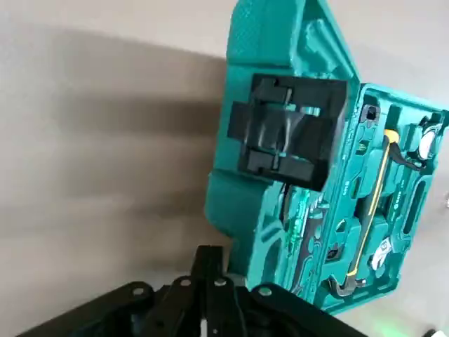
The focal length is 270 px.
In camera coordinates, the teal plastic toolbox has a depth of 13.5 centimeters.
